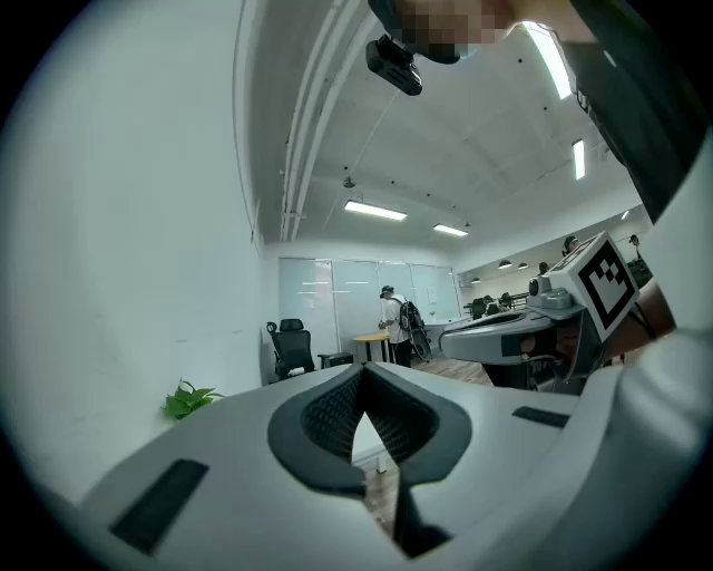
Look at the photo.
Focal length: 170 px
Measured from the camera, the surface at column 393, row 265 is 409 cm away.
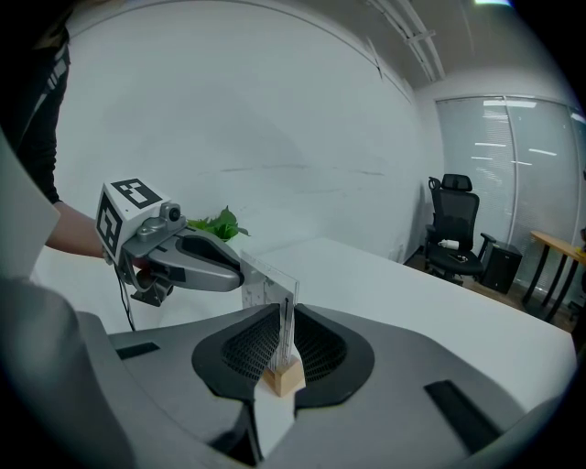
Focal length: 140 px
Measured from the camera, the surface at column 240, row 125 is 39 cm away.
